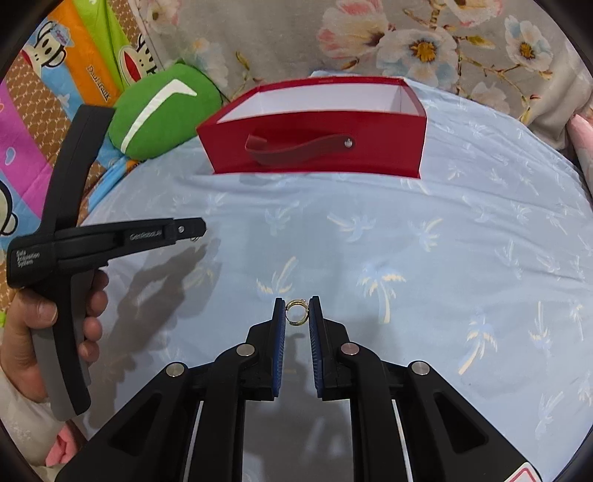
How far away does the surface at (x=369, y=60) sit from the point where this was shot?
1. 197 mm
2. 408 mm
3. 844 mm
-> 2
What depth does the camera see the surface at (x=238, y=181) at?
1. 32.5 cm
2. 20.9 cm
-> 1
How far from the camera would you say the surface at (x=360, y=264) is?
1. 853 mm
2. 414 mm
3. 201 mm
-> 3
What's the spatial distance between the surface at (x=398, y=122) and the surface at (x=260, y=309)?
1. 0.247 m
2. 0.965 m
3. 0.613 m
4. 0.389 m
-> 1
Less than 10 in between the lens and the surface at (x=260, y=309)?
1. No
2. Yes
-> 2
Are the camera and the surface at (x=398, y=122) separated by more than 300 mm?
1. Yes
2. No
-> 2
